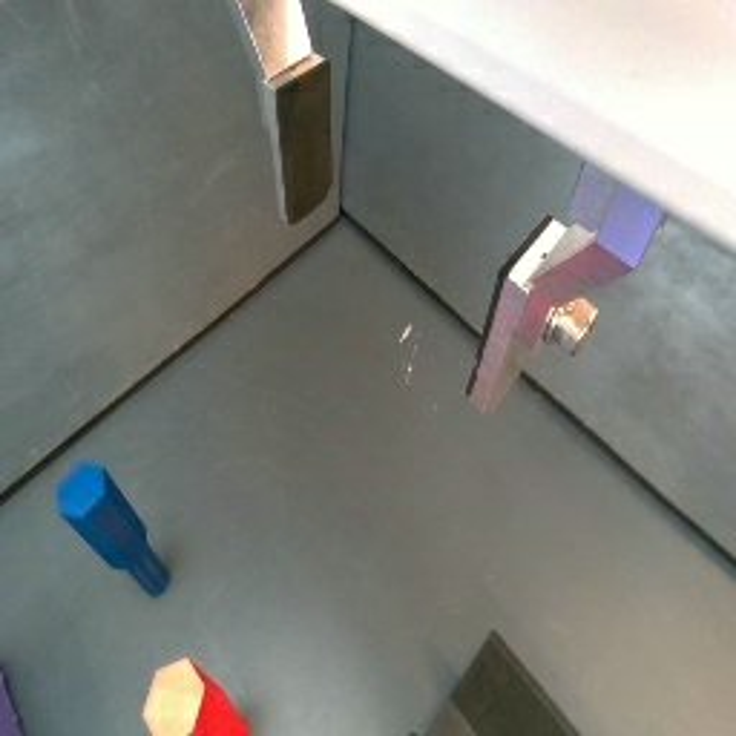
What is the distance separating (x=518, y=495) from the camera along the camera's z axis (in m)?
0.312

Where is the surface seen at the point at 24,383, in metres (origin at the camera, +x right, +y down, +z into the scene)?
(-0.231, 0.007, 0.307)

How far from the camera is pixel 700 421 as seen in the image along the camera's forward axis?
11.41 inches

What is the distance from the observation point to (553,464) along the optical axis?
1.060 feet

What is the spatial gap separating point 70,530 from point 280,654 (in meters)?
0.158

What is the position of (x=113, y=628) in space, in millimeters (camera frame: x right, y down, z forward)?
(-150, 118, 272)

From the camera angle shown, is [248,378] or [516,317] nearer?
[516,317]

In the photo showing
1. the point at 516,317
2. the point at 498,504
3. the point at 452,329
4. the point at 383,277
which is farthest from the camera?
the point at 383,277

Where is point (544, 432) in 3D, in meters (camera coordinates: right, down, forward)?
(0.138, 0.034, 0.335)

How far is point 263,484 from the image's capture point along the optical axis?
0.316 m

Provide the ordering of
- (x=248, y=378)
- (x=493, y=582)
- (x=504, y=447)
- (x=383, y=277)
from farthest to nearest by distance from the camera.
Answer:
(x=383, y=277) → (x=248, y=378) → (x=504, y=447) → (x=493, y=582)

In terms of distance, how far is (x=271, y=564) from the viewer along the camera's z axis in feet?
0.951

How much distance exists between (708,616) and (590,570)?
0.069m

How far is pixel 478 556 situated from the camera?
293 millimetres

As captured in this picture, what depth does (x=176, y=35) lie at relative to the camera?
0.351 metres

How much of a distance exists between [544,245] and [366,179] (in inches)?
13.18

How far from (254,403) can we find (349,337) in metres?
0.088

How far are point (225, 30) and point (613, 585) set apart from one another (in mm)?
427

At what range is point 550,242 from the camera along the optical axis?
112 mm

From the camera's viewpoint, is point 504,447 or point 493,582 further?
point 504,447

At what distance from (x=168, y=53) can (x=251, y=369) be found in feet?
0.644

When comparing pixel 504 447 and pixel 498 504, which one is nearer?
pixel 498 504

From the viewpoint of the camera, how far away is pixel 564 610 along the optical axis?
276 mm
